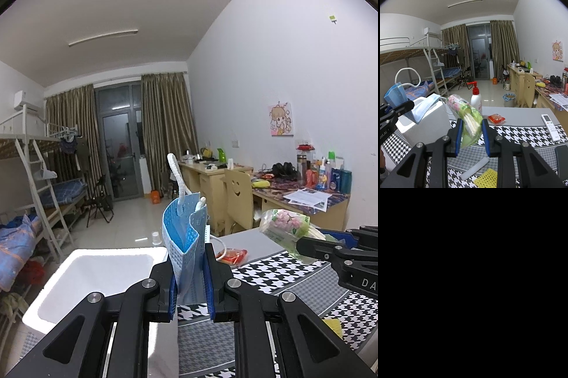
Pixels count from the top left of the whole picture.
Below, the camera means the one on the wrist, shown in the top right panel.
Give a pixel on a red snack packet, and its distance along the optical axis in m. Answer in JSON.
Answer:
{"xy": [496, 119], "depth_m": 0.387}

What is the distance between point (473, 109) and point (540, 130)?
1.254ft

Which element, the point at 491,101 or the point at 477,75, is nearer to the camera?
the point at 491,101

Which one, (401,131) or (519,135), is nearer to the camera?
(401,131)

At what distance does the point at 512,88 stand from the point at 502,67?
107.7 cm

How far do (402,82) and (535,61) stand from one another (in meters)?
3.52

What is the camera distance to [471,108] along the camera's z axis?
4.61 inches

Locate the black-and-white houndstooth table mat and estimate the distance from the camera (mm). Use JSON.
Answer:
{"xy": [515, 134], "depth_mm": 312}

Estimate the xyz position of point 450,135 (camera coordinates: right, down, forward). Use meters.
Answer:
(-0.023, 0.042, 0.080)

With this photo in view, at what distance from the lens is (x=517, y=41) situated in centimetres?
287.2

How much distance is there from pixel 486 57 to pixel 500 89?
5.471ft

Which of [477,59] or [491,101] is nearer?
[491,101]

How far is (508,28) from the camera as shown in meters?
2.70

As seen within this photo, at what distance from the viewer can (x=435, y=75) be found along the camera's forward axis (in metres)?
3.28

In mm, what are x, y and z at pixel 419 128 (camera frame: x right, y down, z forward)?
(-150, 95, 198)

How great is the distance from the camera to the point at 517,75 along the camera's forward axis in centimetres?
167.7

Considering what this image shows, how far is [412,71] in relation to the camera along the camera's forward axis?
2207 mm

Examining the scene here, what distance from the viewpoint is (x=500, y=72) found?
3213 millimetres

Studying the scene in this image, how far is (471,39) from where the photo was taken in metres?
3.41
